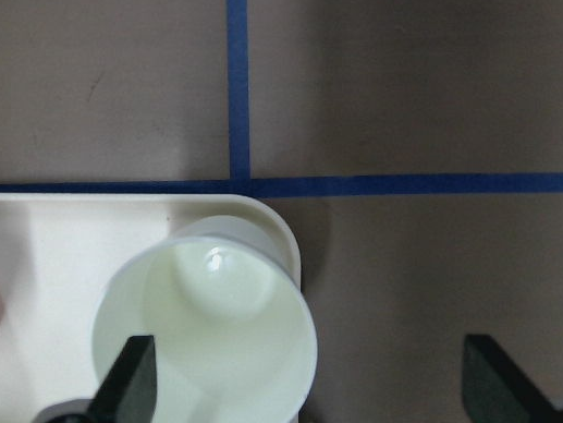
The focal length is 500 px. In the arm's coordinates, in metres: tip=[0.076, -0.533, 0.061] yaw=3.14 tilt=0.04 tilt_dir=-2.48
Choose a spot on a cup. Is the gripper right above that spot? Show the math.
Cup: at (212, 291)
Going straight down, the gripper lands at: (299, 277)
Offset right in the picture ≈ -0.039 m
Offset up in the picture ≈ -0.007 m
Picture right, in the arm's axes = (cos(yaw), sin(yaw)) = (cos(3.14), sin(3.14)) = (-1.000, 0.002)
Picture up, in the arm's axes = (-sin(yaw), cos(yaw)) = (-0.002, -1.000)
Move = offset right · picture right + offset up · picture up = -0.039 · (-1.000, 0.002) + (-0.007) · (-0.002, -1.000) = (0.039, 0.007) m
Target = tip + move = (0.076, -0.533) + (0.039, 0.007) = (0.115, -0.526) m
Distance to move = √(0.039² + 0.007²) = 0.040 m
Lined up (within 0.02 m)? 0.040 ≥ 0.02, so no
